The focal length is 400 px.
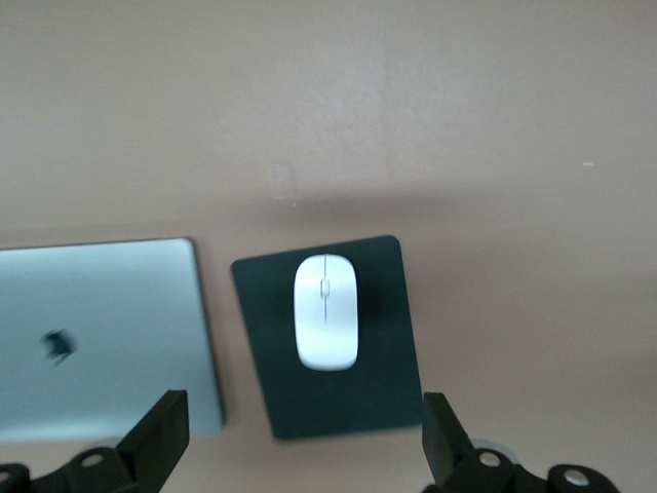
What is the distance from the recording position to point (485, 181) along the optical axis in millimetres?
347

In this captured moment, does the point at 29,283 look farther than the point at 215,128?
Yes

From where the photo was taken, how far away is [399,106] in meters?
0.336

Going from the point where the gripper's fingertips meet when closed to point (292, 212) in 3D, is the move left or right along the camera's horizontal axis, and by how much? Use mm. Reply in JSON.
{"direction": "left", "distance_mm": 26}

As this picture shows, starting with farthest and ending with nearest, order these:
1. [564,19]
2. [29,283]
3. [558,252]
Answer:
1. [29,283]
2. [558,252]
3. [564,19]

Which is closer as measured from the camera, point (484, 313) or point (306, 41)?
point (306, 41)

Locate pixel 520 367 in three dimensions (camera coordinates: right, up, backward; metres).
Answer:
(0.185, -0.114, -0.387)

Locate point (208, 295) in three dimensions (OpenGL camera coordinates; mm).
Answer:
(-120, -43, -390)

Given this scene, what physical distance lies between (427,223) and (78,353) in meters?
0.370

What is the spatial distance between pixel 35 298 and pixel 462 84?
446mm

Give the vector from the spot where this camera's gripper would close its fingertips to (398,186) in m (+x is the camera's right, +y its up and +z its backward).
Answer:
(0.070, 0.119, -0.188)

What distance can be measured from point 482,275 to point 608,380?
0.548ft

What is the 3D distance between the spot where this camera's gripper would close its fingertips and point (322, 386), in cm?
25.3

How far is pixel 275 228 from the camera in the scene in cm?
36.9

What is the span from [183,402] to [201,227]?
9.76 inches

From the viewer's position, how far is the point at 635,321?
0.369 meters

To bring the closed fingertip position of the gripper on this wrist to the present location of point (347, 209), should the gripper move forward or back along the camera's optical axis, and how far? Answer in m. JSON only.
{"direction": "forward", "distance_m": 0.196}

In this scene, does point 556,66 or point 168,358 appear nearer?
point 556,66

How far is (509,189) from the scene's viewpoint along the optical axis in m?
0.347

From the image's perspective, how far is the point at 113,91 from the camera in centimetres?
34.8

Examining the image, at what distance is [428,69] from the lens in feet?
1.075

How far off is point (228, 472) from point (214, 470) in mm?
16

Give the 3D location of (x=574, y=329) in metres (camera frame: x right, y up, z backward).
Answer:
(0.230, -0.074, -0.375)

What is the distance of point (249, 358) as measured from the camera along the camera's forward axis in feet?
1.326

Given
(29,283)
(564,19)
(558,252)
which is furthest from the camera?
(29,283)

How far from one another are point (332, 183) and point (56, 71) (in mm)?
261

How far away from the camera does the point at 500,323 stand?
37.8 cm
